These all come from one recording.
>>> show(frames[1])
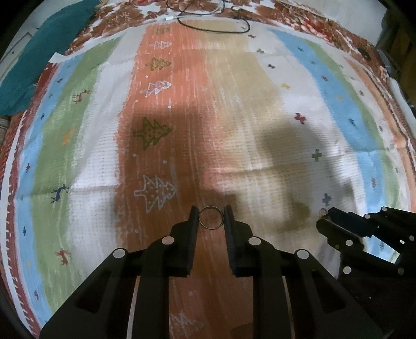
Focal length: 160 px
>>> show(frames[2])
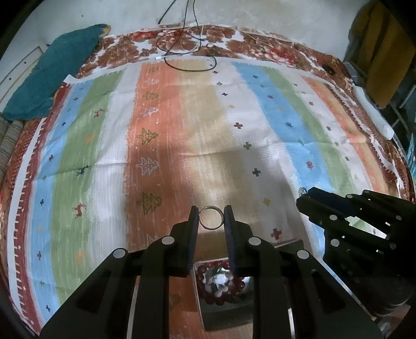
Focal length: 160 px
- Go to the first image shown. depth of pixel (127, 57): 204 mm
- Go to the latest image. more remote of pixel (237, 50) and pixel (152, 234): Pixel (237, 50)
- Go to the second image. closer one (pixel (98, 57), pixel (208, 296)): Pixel (208, 296)
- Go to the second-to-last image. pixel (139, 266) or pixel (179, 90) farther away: Pixel (179, 90)
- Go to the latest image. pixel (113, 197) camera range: 221 mm
